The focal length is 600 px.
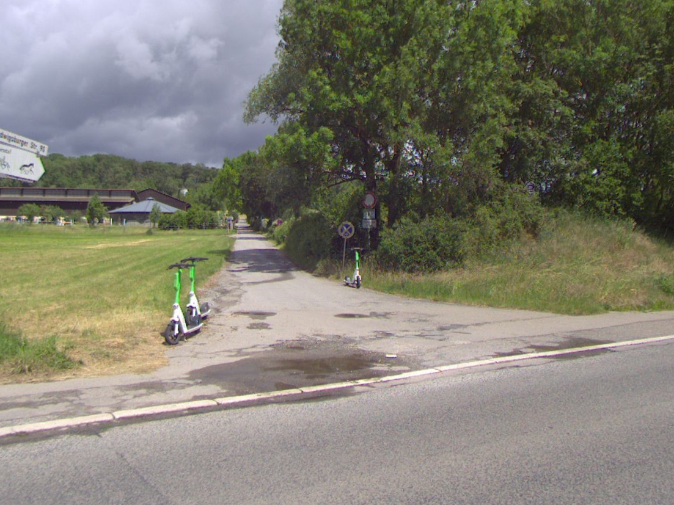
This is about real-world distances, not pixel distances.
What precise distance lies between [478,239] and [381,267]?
293cm

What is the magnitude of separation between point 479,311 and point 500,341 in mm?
2897

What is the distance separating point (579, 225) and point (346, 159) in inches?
401

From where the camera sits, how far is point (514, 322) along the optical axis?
444 inches

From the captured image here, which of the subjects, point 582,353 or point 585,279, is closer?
point 582,353

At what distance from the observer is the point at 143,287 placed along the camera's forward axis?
1530cm

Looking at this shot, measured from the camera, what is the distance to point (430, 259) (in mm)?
17893

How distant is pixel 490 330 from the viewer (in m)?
10.3

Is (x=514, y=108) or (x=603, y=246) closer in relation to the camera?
(x=603, y=246)

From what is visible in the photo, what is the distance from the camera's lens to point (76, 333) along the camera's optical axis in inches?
340

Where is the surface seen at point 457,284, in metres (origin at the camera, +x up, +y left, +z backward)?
(-0.76, -2.97, -15.60)

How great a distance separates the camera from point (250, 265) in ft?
82.9

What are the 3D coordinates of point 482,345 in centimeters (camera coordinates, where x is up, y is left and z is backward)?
(-127, -205, -896)

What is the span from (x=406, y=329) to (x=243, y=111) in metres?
24.5

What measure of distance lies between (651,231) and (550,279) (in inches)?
327

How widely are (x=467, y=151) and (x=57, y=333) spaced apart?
500 inches

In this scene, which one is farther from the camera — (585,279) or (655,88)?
(655,88)

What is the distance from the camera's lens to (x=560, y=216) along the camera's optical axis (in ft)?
64.4

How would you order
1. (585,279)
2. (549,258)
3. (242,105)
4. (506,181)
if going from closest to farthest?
1. (585,279)
2. (549,258)
3. (506,181)
4. (242,105)

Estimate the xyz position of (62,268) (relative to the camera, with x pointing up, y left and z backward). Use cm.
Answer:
(-55, 969, -2035)

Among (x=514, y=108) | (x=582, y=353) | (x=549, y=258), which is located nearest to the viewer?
(x=582, y=353)

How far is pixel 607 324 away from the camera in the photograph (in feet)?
37.1

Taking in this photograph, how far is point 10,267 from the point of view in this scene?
20.0m
